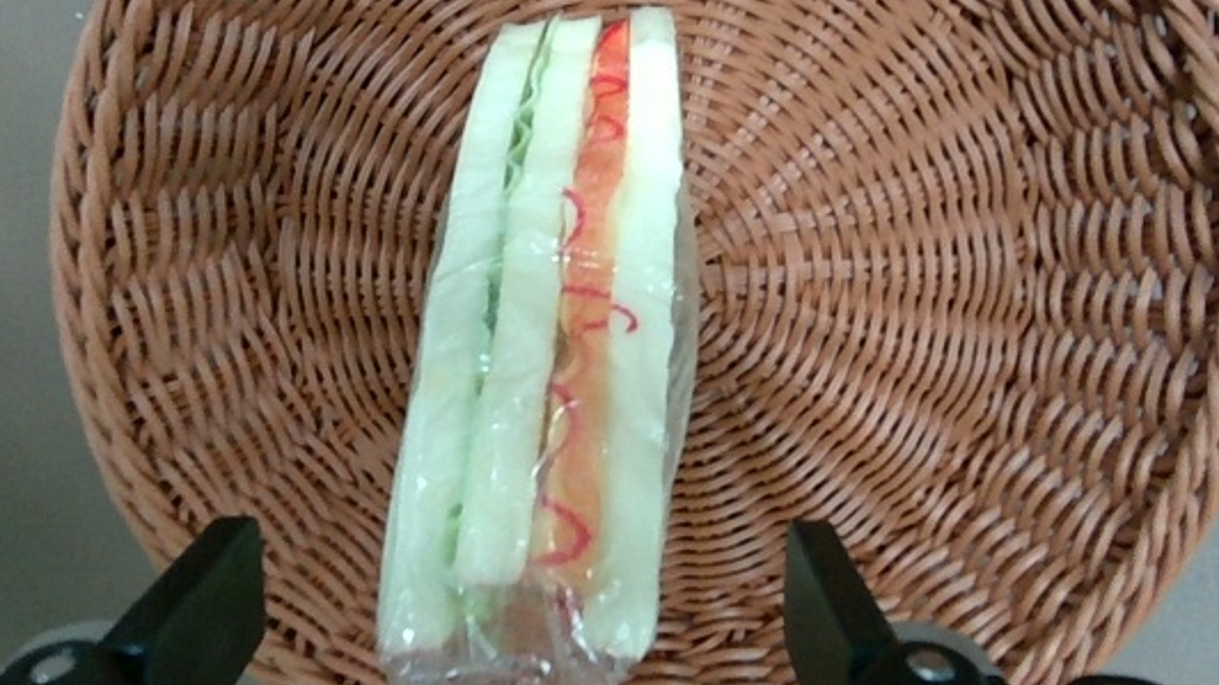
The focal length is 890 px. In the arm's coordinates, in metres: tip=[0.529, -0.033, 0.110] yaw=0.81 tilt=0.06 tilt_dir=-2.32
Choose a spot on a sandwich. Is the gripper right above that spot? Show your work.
Sandwich: at (548, 351)
Spot straight below the gripper: (531, 532)
Offset right in the image ≈ 0.003 m
Offset up in the image ≈ 0.033 m
Image right, in the arm's axes = (cos(yaw), sin(yaw)) = (cos(0.81), sin(0.81)) = (0.689, 0.724)
Image up, in the arm's axes = (-sin(yaw), cos(yaw)) = (-0.724, 0.689)
Move = offset right × image right + offset up × image up = 0.003 × (0.689, 0.724) + 0.033 × (-0.724, 0.689) = (-0.022, 0.025) m
Goal = tip + move = (0.529, -0.033) + (-0.022, 0.025) = (0.507, -0.008) m
Distance to move = √((-0.022)² + 0.025²) = 0.033 m
Lined up (within 0.02 m)? 0.033 ≥ 0.02, so no
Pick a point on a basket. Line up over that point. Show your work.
Basket: at (958, 260)
Spot straight below the gripper: (531, 532)
Offset right in the image ≈ 0.107 m
Offset up in the image ≈ 0.034 m
Image right, in the arm's axes = (cos(yaw), sin(yaw)) = (cos(0.81), sin(0.81)) = (0.689, 0.724)
Image up, in the arm's axes = (-sin(yaw), cos(yaw)) = (-0.724, 0.689)
Move = offset right × image right + offset up × image up = 0.107 × (0.689, 0.724) + 0.034 × (-0.724, 0.689) = (0.049, 0.101) m
Goal = tip + move = (0.529, -0.033) + (0.049, 0.101) = (0.578, 0.068) m
Distance to move = √(0.049² + 0.101²) = 0.112 m
Lined up before the move (within 0.02 m)? 0.112 ≥ 0.02, so no
